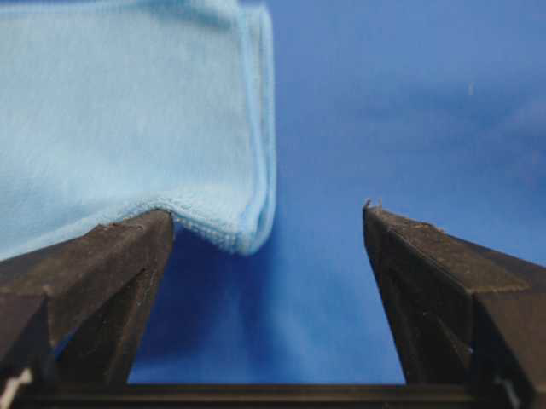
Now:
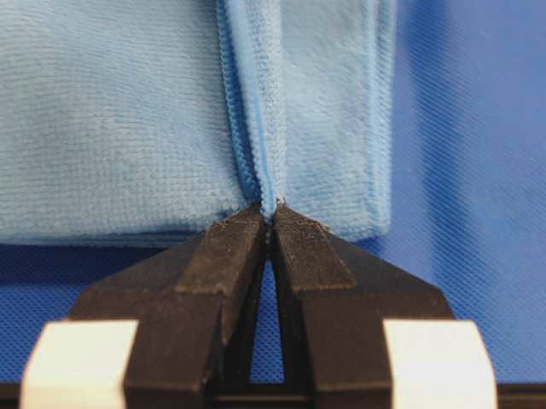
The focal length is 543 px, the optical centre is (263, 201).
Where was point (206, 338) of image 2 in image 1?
on the gripper
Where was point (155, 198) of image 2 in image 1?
out of view
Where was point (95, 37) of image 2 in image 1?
out of view
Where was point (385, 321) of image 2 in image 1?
out of view
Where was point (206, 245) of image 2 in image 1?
on the gripper
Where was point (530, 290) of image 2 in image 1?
out of view
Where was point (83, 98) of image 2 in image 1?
out of view
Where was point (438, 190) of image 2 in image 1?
[258, 334]
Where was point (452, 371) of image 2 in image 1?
out of view
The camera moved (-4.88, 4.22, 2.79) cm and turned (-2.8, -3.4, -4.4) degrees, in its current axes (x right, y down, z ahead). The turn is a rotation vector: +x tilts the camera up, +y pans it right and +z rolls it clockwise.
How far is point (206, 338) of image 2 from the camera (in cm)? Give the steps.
Match in image 1: it moves with the camera, so can't triangulate
Depth ≈ 7.0 cm
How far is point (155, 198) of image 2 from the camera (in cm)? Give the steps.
Match in image 1: out of view, so can't triangulate
Depth ≈ 15.9 cm
